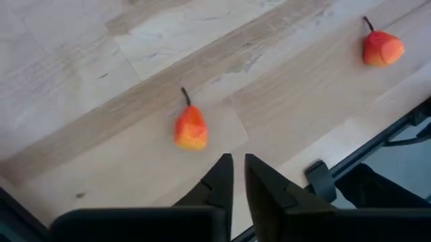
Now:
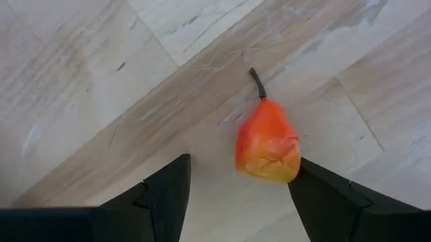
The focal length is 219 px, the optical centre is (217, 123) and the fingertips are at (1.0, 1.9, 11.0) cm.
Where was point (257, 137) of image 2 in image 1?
[185, 124]
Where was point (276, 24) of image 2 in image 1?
[199, 65]
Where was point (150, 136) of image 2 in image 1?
[117, 121]
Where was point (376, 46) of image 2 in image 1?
[248, 83]
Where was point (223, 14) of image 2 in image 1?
[171, 55]
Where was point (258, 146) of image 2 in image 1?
[185, 128]
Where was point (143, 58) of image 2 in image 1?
[119, 73]
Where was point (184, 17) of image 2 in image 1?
[148, 53]
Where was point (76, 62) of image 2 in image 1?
[71, 69]
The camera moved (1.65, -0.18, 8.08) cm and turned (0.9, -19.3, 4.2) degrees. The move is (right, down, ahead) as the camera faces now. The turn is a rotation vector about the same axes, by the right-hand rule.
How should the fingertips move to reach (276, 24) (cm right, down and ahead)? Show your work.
Match in image 1: (199, 65)
Lens distortion: small
Without the rotation = (199, 65) rotated by (-0.9, 19.3, -4.2) degrees = (270, 66)
Parallax in y = 66 − 24 = 42 px
Pixels from centre = 66 − 123 = -57 px
Depth = (focal length × move down − pixels from centre × move ahead) / parallax = (219 × (-0.18) − (-57) × 8.08) / 42 = (-39.42 − (-460.56)) / 42 = 421.14 / 42 = 10.0 cm
Right of the camera = (x − centre x) × depth / focal length = (276 − 217) × 10.0 / 219 = 2.7 cm
Down from the camera = (y − centre y) × depth / focal length = (24 − 123) × 10.0 / 219 = -4.5 cm
Offset = (right, down, depth) − fingertips = (2.7, -4.5, 10.0) − (1.0, 1.9, 11.0) = (1.7, -6.4, -1.0) cm
Is that point where the fingertips would close? no
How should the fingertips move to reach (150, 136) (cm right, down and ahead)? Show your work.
Match in image 1: (117, 121)
Lens distortion: small
Without the rotation = (117, 121) rotated by (-0.9, 19.3, -4.2) degrees = (197, 129)
Parallax in x = 197 − 150 = 47 px
Pixels from centre = 197 − 217 = -20 px
Depth = (focal length × move right − pixels from centre × move ahead) / parallax = (219 × 1.65 − (-20) × 8.08) / 47 = (361.35 − (-161.6)) / 47 = 522.95 / 47 = 11.1 cm
Right of the camera = (x − centre x) × depth / focal length = (150 − 217) × 11.1 / 219 = -3.4 cm
Down from the camera = (y − centre y) × depth / focal length = (136 − 123) × 11.1 / 219 = 0.7 cm
Offset = (right, down, depth) − fingertips = (-3.4, 0.7, 11.1) − (1.0, 1.9, 11.0) = (-4.4, -1.2, 0.1) cm
Is that point where the fingertips would close? maybe
